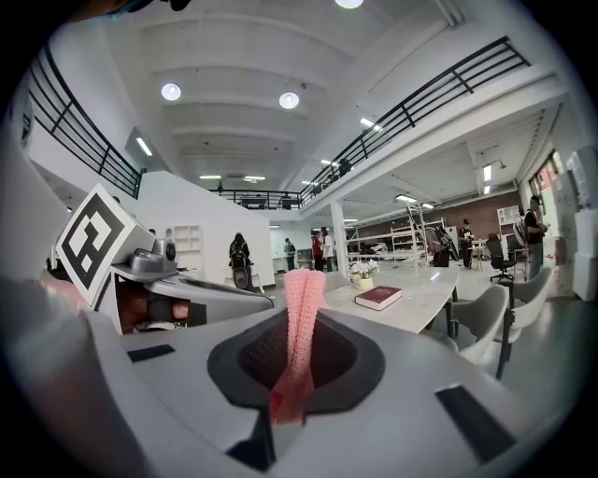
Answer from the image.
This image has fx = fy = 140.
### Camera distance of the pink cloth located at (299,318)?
8.4 cm.

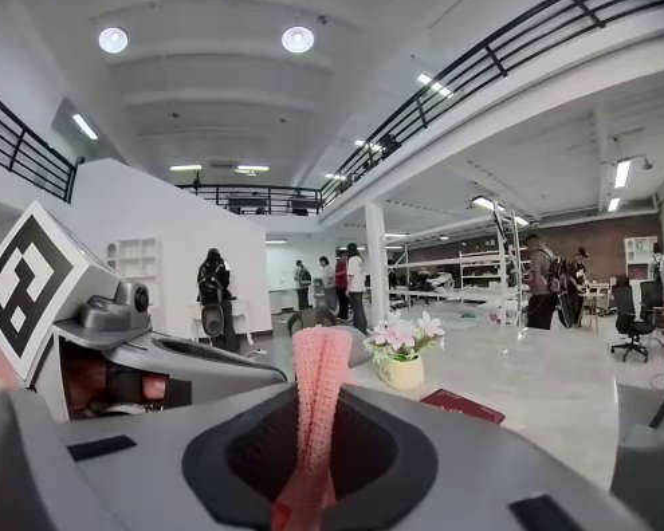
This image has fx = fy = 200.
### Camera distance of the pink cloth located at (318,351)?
8.8 cm.

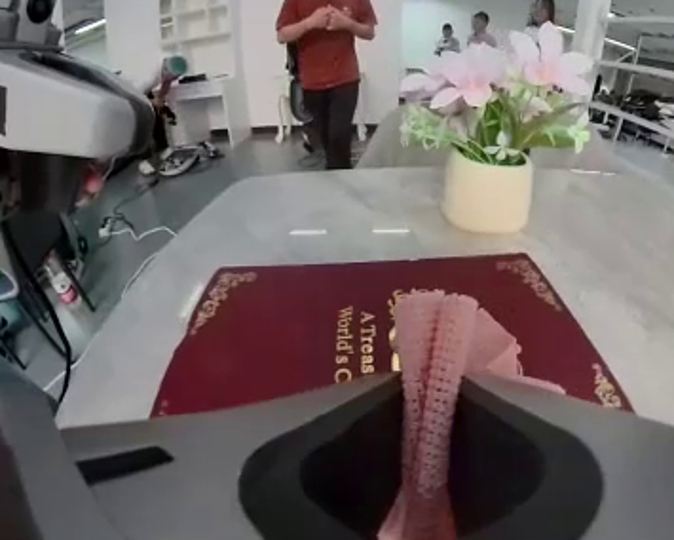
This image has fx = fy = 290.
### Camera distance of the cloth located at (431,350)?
9.0 cm.

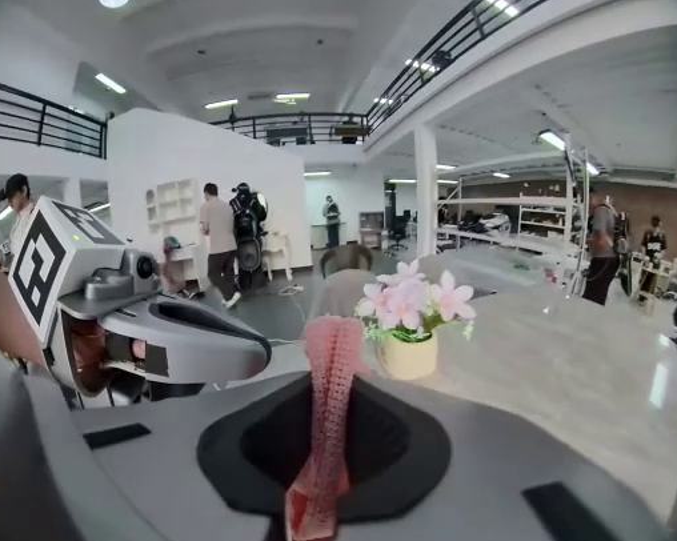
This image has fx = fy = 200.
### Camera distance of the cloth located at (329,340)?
9.4 cm.

